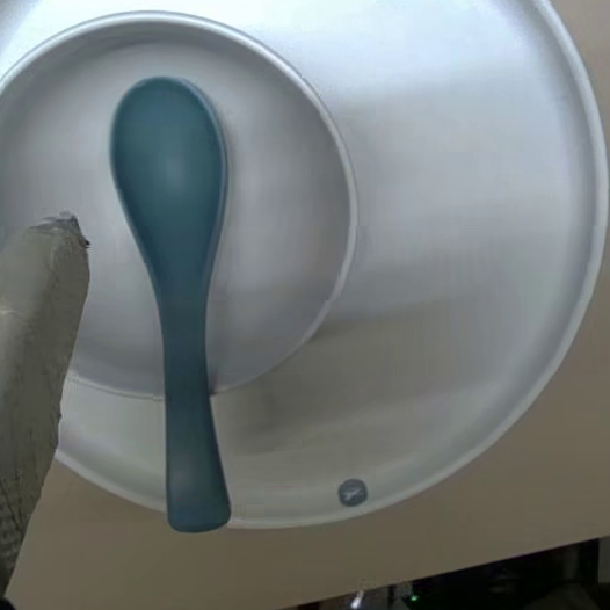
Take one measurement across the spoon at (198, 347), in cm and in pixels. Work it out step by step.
True span ~ 14.5 cm
Edges: (155, 77), (226, 522)
Span in the image = sqrt((226 - 155)**2 + (522 - 77)**2) = 451 px
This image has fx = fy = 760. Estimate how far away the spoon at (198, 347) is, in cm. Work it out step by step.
Depth = focal length * true span / span in the image = 760 * 14.5 / 451 = 24.4 cm
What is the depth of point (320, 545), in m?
0.333
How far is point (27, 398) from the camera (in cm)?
10.2
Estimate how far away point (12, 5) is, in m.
0.260
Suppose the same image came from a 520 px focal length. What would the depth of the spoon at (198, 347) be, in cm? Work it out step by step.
Depth = focal length * true span / span in the image = 520 * 14.5 / 451 = 16.7 cm
